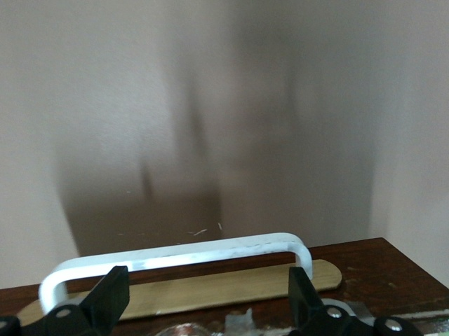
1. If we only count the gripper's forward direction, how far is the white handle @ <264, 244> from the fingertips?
0.9 centimeters
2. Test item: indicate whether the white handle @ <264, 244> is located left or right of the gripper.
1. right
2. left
1
